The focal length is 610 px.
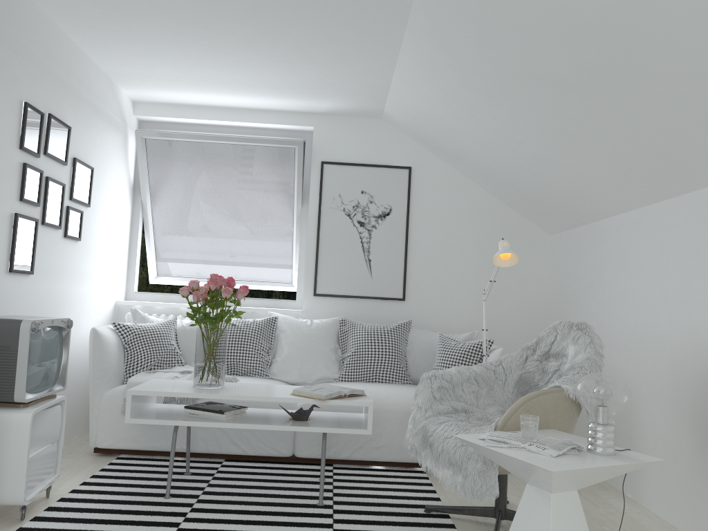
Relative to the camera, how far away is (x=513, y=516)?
285 centimetres

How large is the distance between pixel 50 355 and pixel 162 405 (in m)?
0.76

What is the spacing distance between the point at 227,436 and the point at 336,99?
97.8 inches

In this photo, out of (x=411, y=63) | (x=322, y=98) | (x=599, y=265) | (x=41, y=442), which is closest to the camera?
(x=41, y=442)

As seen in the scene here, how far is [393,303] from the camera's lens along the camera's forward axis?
4.84 m

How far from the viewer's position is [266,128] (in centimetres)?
501

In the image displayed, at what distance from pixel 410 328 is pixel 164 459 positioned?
187 cm

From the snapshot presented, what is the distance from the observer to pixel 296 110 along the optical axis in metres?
4.83

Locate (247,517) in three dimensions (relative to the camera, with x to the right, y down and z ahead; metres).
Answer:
(-0.48, 1.14, 2.77)

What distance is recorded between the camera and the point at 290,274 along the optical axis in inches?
209

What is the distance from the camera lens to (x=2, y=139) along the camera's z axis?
3.00 metres

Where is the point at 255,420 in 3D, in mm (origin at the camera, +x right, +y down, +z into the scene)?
(-501, 785, 3116)

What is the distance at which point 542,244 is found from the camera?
491cm

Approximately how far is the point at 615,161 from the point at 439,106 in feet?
4.05

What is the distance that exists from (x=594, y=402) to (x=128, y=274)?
12.7 feet

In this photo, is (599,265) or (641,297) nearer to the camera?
(641,297)

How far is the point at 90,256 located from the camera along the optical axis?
4.16m

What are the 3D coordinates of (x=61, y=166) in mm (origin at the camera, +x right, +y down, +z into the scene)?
(-1741, -586, 3645)

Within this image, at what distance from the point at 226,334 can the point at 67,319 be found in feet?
2.53

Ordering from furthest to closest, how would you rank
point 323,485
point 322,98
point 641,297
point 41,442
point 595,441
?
point 322,98, point 641,297, point 323,485, point 41,442, point 595,441

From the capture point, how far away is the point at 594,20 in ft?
7.60

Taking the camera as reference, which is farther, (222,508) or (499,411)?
(499,411)
